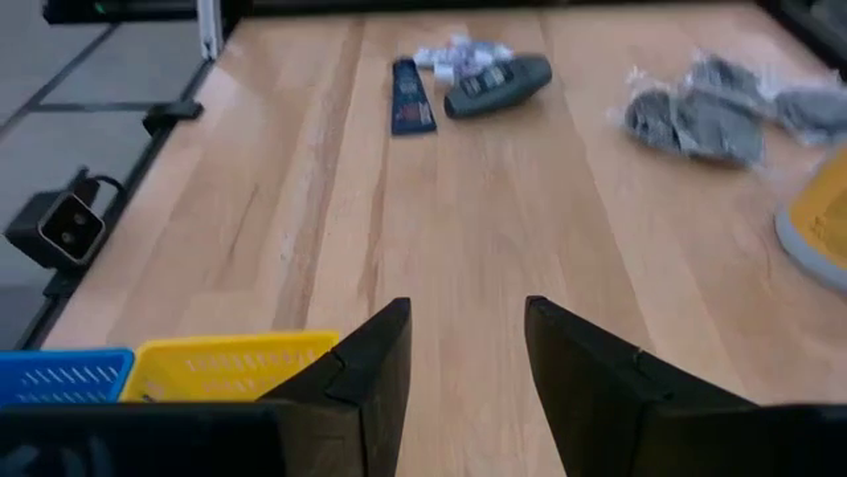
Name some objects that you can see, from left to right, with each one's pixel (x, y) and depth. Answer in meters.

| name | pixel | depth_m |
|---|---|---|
| black camera | [60, 229] | 0.314 |
| blue plastic basket | [97, 375] | 0.236 |
| yellow plastic basket | [234, 367] | 0.244 |
| crumpled white plastic wrapper | [463, 57] | 0.485 |
| gray item in plastic bag | [695, 125] | 0.386 |
| gray item in plastic bag | [735, 84] | 0.427 |
| yellow and gray object | [813, 228] | 0.298 |
| gray item in plastic bag | [815, 115] | 0.401 |

